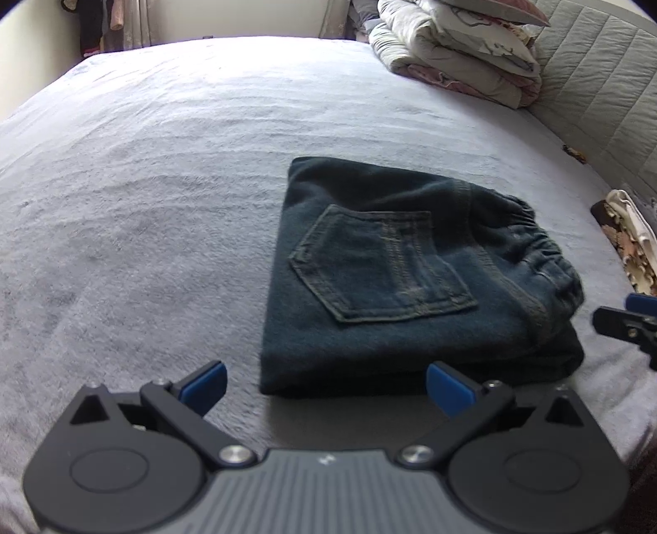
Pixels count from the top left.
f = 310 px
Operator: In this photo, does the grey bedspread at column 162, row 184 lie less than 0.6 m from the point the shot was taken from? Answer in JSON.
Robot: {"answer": true}
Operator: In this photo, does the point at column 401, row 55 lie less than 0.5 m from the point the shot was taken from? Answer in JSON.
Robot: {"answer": false}
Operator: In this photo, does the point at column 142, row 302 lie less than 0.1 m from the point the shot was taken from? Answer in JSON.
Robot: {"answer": false}
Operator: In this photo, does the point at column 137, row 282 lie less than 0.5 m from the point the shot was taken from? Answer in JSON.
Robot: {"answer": true}
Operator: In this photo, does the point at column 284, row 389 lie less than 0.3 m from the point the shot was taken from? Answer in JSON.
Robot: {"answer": true}
